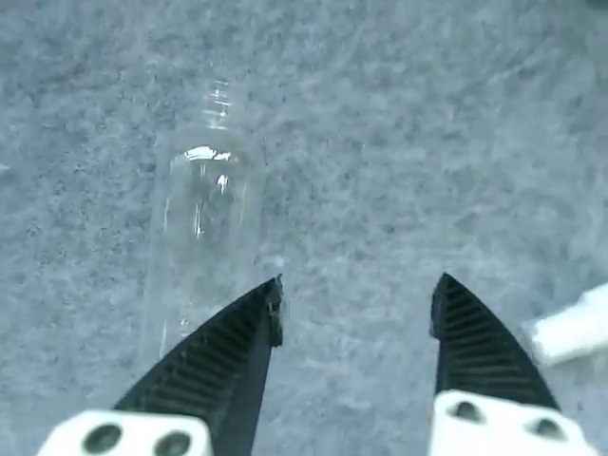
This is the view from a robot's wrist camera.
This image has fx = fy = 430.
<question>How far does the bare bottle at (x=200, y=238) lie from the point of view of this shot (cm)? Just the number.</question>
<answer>19.1</answer>
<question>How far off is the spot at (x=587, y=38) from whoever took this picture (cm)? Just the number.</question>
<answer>15.6</answer>
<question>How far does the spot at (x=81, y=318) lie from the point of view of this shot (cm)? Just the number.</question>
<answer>20.7</answer>
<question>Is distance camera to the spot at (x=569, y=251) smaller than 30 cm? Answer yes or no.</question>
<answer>Yes</answer>
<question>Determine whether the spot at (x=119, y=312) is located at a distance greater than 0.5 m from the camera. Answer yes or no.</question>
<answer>No</answer>
